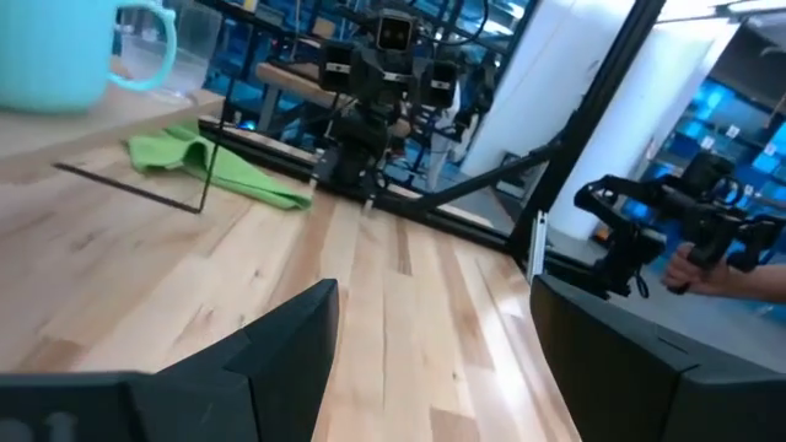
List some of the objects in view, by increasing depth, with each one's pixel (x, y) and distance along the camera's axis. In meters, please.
- light blue mug: [55, 54]; 0.218 m
- wooden board: [122, 113]; 0.284 m
- wooden board: [437, 343]; 0.448 m
- green cloth: [181, 146]; 0.562 m

